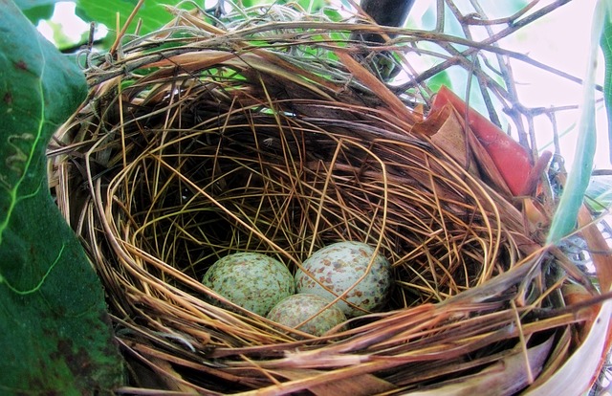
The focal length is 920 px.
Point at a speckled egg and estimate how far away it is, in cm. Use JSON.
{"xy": [345, 276], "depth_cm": 23.3}
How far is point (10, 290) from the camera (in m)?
0.168
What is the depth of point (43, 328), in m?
0.175
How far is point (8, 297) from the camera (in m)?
0.168
